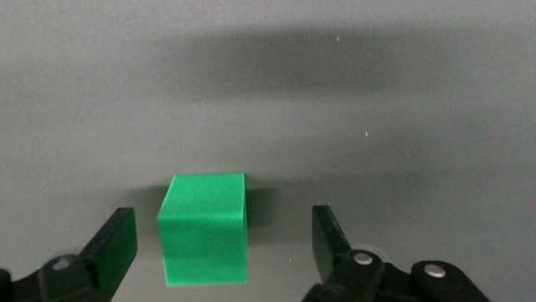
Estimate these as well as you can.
- Along the viewing direction, how far away is the green cube at (x=202, y=213) in cm? Just the number.
= 13.7
- The green cube at (x=202, y=213) is the target. How far do I shift sideways and vertically to align in cm? Just the number. Positive means right and up.
= -0.7, 2.1
